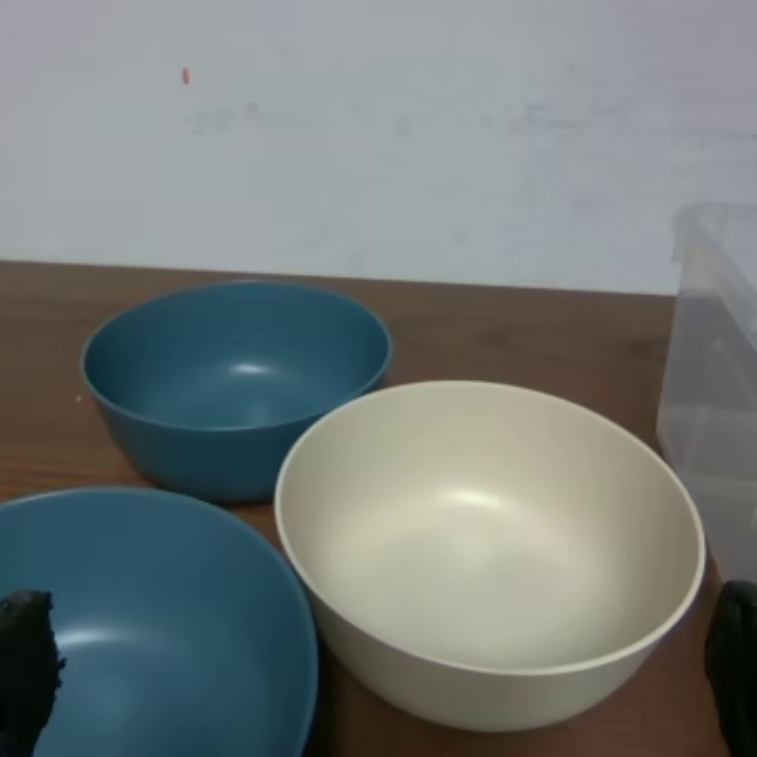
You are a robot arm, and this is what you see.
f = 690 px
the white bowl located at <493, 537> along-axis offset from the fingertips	20 centimeters
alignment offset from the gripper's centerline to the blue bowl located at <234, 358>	left 9 centimeters; down 12 centimeters
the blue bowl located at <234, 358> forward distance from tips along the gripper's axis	34 centimeters
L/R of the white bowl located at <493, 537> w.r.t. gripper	right
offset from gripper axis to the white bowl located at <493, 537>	right 6 centimeters; down 15 centimeters
